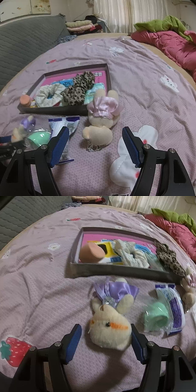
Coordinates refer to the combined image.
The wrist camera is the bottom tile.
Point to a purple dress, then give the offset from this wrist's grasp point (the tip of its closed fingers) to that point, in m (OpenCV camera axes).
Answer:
(121,291), offset (0.023, -0.050, 0.001)

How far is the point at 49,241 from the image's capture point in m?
0.225

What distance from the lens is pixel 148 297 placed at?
15.6 cm

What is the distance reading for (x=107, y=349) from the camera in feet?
0.355

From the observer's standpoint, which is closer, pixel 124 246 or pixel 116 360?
pixel 116 360

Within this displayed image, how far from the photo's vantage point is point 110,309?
4.20 inches

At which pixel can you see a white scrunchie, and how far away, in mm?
[130, 255], 162 mm

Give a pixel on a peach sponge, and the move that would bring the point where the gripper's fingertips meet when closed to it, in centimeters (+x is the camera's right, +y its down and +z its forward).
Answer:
[92,252], offset (-1.8, -10.8, 0.4)

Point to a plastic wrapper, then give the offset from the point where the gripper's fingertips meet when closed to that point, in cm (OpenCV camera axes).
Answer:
(162, 313), offset (8.1, -1.8, -2.0)

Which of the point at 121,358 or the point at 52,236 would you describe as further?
the point at 52,236

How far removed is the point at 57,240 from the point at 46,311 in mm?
225

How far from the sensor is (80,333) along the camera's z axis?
10.7 centimetres

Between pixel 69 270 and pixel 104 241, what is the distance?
116mm

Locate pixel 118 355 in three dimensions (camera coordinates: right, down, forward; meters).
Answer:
(0.026, 0.084, 0.104)

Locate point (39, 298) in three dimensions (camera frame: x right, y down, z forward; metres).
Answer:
(-0.095, 0.006, 0.130)

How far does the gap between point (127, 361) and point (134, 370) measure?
20mm

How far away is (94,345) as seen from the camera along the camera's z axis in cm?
10.9

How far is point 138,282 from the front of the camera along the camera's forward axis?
0.528 feet

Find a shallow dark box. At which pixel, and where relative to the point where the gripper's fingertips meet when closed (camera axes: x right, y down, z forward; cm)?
(121, 271), offset (3.0, -8.4, 2.4)

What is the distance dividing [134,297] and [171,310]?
0.080m

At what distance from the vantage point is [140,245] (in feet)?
0.889
